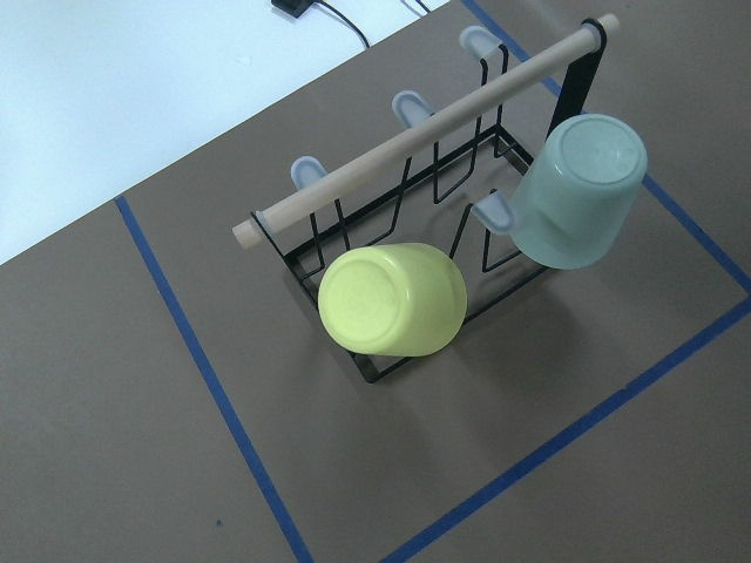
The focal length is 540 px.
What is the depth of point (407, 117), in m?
0.33
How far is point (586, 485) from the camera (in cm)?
40.1
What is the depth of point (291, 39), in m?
0.71
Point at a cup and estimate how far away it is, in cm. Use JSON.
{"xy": [392, 299], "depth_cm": 29.2}
